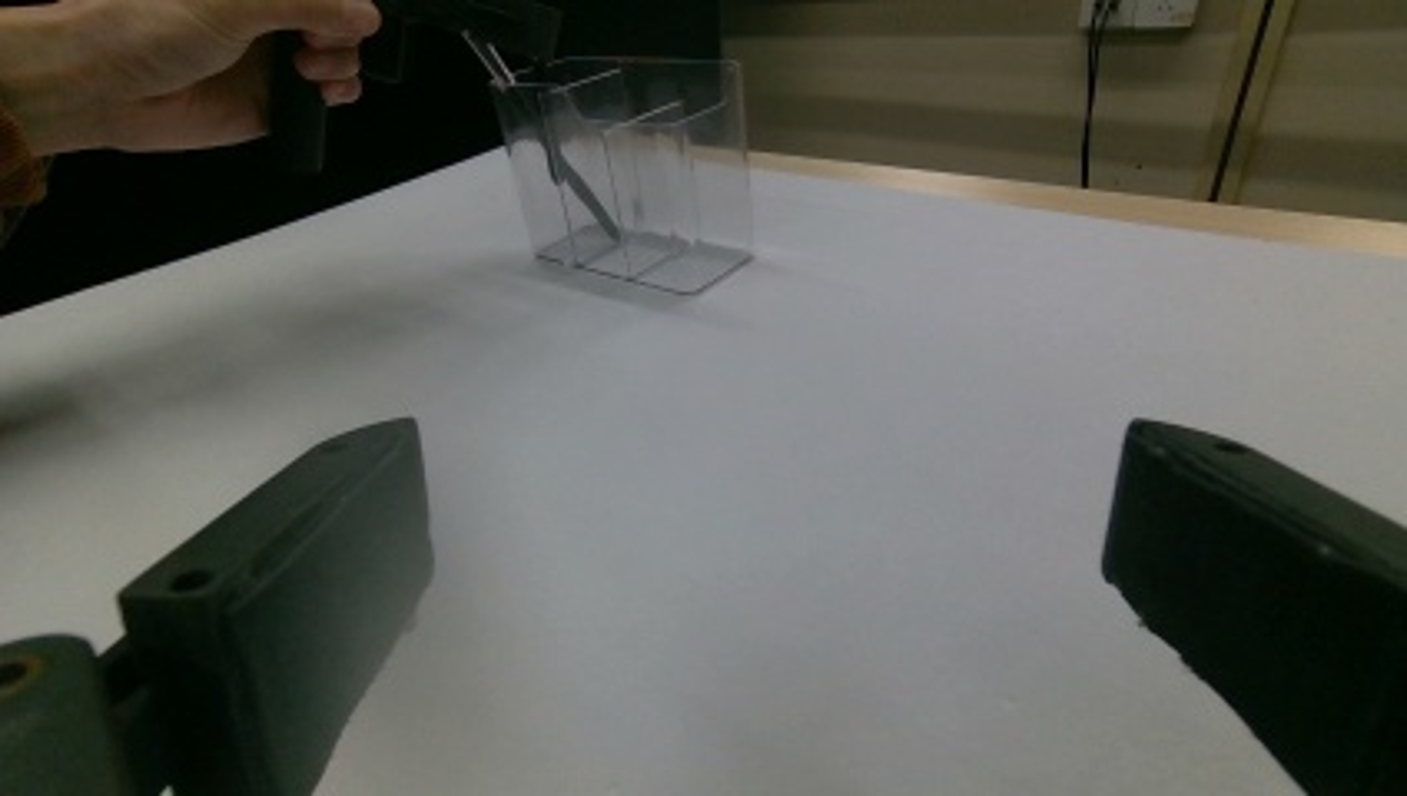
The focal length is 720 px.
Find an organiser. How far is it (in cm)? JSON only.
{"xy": [681, 150], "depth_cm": 32.8}
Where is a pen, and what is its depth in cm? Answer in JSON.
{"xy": [589, 203], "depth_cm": 37.2}
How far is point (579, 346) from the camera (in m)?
0.334
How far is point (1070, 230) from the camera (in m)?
0.376
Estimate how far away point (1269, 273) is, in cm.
31.4
